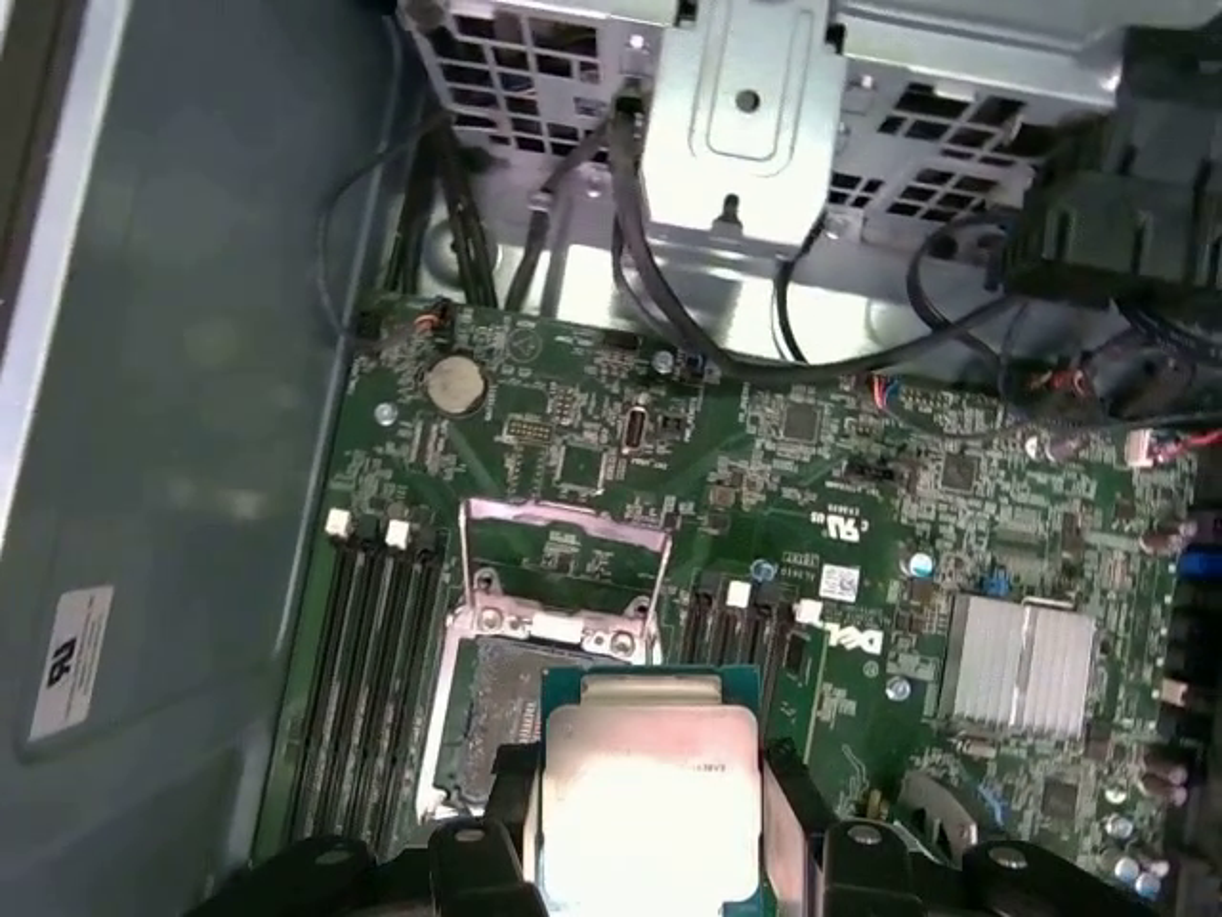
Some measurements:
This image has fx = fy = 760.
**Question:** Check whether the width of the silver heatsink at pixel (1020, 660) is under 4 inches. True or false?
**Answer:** True.

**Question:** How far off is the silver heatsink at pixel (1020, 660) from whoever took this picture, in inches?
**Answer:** 10 inches.

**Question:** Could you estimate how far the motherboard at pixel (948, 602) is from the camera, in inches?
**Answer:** 10 inches.

